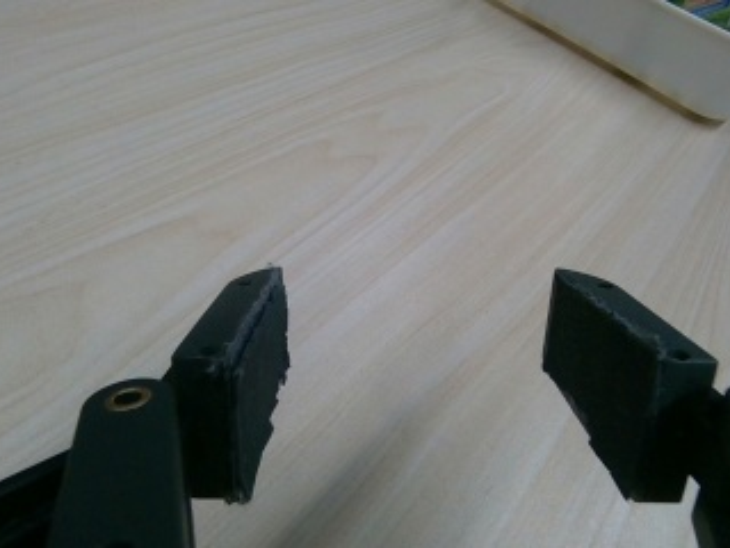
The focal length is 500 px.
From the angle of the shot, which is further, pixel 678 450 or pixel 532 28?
pixel 532 28

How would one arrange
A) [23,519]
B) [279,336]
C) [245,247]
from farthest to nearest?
[245,247], [279,336], [23,519]

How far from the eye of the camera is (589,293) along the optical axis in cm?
9.0

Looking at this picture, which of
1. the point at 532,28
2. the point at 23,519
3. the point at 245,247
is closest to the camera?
the point at 23,519

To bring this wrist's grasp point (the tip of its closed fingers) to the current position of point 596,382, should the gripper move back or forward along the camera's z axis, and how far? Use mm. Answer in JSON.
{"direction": "back", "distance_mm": 26}

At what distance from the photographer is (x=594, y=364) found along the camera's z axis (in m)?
0.087

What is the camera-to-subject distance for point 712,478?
0.220ft

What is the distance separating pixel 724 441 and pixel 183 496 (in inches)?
2.68

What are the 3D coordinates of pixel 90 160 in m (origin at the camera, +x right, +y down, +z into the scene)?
(-0.110, -0.045, 0.199)

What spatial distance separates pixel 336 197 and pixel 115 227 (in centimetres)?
8.6

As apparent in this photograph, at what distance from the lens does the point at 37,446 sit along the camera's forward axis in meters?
0.133

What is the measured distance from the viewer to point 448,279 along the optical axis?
0.195m

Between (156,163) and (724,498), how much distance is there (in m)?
0.209

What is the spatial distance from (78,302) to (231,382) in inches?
4.67

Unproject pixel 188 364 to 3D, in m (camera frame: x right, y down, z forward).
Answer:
(-0.024, 0.012, 0.068)

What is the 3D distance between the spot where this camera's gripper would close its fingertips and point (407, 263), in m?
0.085

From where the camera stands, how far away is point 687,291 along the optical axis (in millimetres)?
215

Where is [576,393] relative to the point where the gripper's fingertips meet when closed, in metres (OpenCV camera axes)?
(0.028, 0.016, -0.019)

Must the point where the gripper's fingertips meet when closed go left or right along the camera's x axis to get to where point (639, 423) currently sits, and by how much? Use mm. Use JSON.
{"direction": "right", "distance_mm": 30}

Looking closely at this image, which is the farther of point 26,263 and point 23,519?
point 26,263

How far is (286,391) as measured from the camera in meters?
0.155

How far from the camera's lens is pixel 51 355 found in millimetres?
148

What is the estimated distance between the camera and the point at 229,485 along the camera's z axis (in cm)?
7.0

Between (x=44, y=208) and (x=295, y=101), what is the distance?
0.124m

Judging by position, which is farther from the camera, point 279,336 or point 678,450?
point 279,336

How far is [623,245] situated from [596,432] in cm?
16.6

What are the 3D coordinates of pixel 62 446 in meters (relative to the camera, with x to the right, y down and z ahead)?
(-0.082, 0.047, 0.134)
